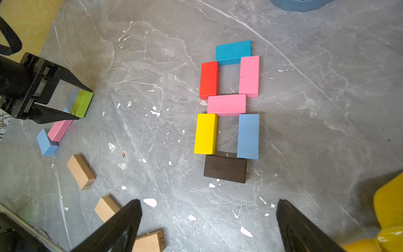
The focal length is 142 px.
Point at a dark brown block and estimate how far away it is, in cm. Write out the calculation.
Pixel: (225, 169)
Opposite edges: (204, 166), (246, 171)
Apparent size = √((246 - 204)² + (171 - 166)²) = 42 px
True size ≈ 5.8 cm
Depth = focal length × true size / apparent size = 142 × 5.8 / 42 = 19.6 cm
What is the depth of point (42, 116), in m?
0.229
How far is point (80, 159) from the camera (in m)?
0.294
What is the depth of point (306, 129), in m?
0.195
